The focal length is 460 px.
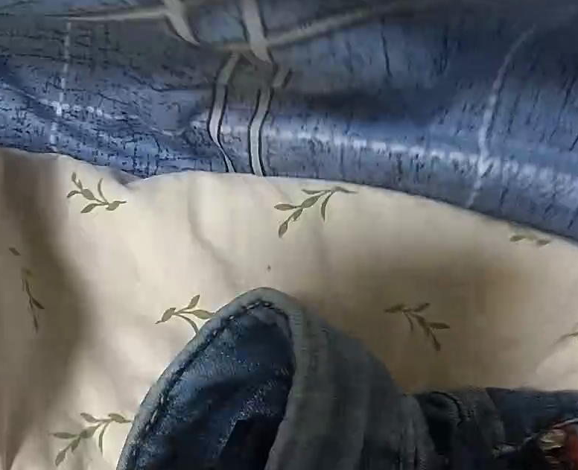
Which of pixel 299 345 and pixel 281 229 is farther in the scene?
pixel 281 229

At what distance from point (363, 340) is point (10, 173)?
4.53 inches

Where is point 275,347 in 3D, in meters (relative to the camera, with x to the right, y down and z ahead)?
(-0.003, 0.023, 0.093)

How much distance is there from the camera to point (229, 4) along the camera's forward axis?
0.294 feet

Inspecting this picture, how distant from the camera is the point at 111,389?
10.5cm

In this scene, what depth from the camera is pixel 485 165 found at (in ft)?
0.376

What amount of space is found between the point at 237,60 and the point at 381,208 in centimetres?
5.4

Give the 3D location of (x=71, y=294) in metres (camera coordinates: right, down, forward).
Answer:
(-0.059, 0.014, 0.113)

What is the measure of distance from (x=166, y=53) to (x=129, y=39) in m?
0.011

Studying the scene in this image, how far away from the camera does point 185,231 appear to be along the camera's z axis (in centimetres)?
11.7

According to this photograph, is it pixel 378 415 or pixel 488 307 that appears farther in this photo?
pixel 488 307

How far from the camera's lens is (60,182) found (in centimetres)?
12.2

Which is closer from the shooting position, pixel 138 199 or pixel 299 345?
pixel 299 345

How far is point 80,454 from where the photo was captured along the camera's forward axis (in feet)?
0.323

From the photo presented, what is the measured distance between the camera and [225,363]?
92 mm

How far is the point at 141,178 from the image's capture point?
0.122 metres

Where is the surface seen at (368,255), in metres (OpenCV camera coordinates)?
(0.020, 0.005, 0.117)

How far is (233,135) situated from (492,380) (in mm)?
99

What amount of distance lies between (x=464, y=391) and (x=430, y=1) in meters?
0.097

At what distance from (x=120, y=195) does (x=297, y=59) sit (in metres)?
0.058

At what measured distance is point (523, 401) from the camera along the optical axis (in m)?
0.108
